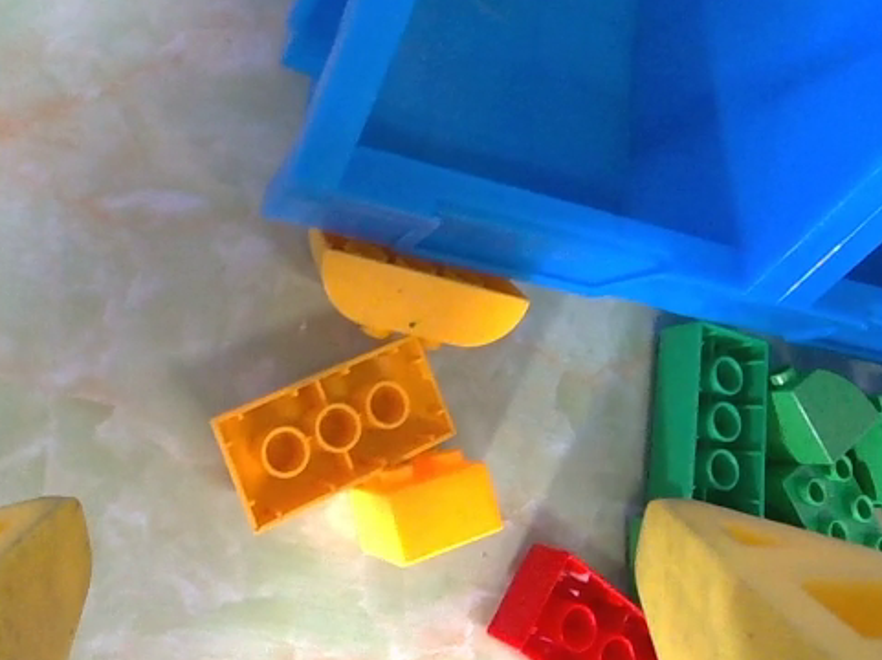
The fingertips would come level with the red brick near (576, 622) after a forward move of 6.7 centimeters.
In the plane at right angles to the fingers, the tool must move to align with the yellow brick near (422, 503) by 1.6 centimeters right and 7.7 centimeters down.
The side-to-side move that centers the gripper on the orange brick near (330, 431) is 0.9 centimeters left.
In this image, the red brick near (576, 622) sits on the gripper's right.
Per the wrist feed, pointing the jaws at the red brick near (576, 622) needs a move down.
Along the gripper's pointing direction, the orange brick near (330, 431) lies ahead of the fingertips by 8.5 centimeters.
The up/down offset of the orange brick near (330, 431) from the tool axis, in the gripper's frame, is 6.7 centimeters down.
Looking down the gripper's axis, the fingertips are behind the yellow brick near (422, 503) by 6.9 centimeters.
